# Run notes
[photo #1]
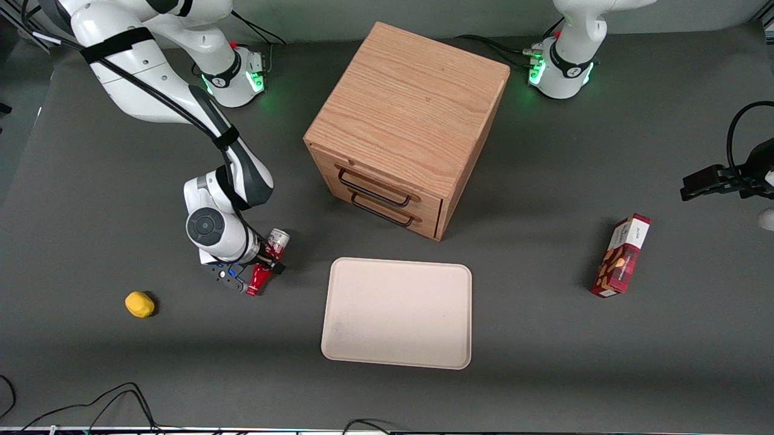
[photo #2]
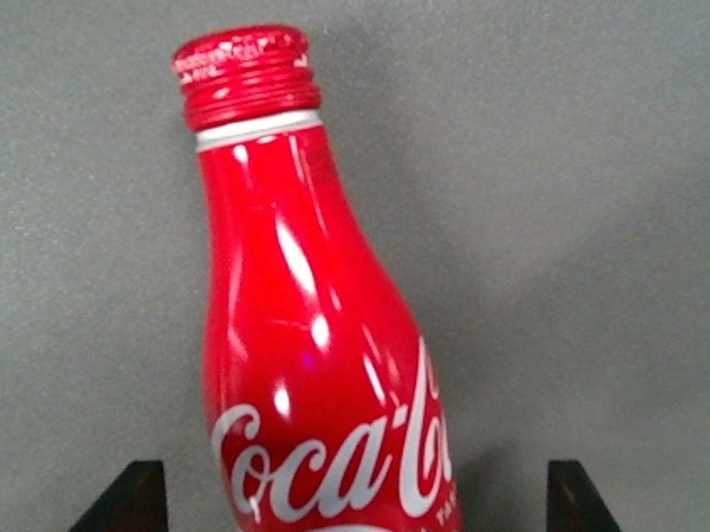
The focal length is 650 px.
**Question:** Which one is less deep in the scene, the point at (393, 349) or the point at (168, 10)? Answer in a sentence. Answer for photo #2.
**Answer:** Weighing the point at (393, 349) against the point at (168, 10) for camera distance, the nearer is the point at (393, 349).

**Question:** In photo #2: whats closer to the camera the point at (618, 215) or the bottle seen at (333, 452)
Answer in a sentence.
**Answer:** Weighing the point at (618, 215) against the bottle seen at (333, 452) for camera distance, the nearer is the bottle seen at (333, 452).

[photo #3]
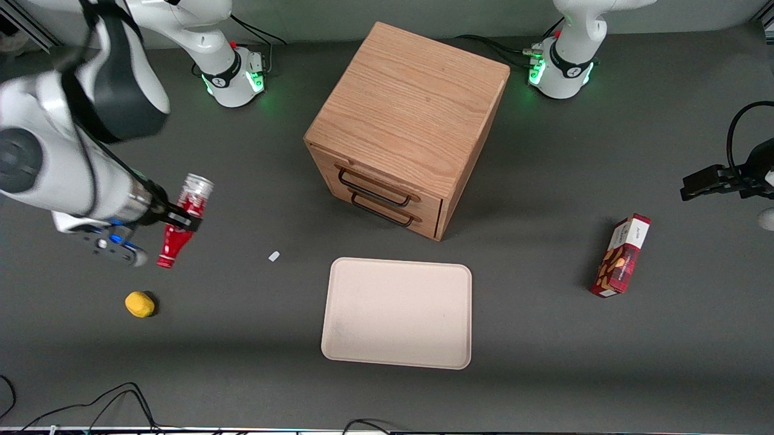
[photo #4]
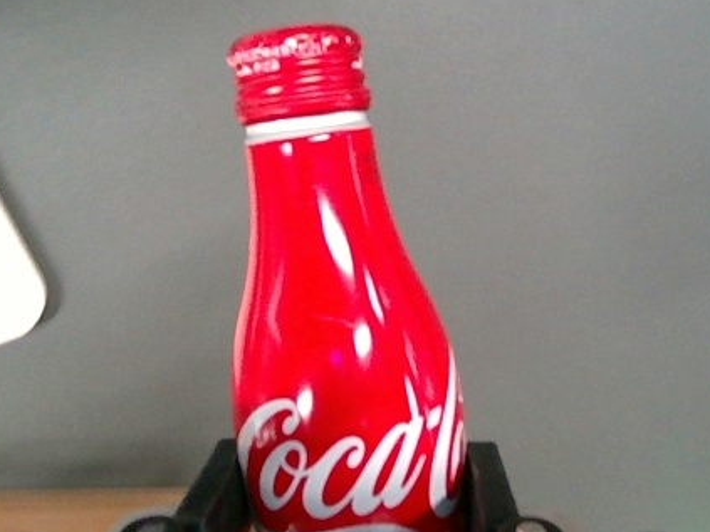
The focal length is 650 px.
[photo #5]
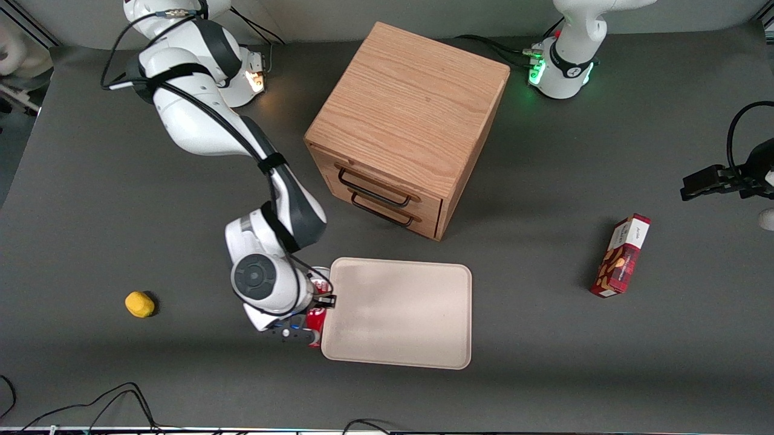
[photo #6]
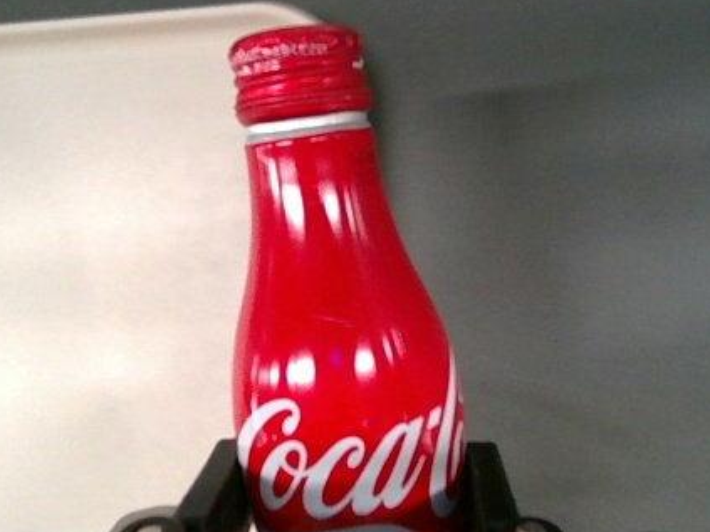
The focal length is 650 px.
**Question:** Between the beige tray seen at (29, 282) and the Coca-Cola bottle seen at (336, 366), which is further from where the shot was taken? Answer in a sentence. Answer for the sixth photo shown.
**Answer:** As for the Coca-Cola bottle seen at (336, 366) and the beige tray seen at (29, 282), the farther away is the beige tray.

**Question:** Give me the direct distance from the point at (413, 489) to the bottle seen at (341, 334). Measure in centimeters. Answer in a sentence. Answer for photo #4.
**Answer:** The vector from the point at (413, 489) to the bottle seen at (341, 334) has a length of 3.5 cm.

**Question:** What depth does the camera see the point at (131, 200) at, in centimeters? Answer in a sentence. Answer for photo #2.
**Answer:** The point at (131, 200) lies at roughly 16.6 cm from the camera.

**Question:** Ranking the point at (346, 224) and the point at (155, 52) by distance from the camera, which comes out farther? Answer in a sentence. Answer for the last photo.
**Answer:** Between the point at (346, 224) and the point at (155, 52), the one lying at greater depth is the point at (155, 52).

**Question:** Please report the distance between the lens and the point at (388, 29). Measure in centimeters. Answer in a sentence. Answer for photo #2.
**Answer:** The distance from the camera to the point at (388, 29) is 16.0 cm.

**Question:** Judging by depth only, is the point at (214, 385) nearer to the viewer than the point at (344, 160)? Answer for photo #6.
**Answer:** No.

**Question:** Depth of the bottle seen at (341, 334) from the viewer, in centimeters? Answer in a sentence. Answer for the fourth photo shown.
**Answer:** Along the camera's viewing axis, the bottle seen at (341, 334) is 12.6 cm out.

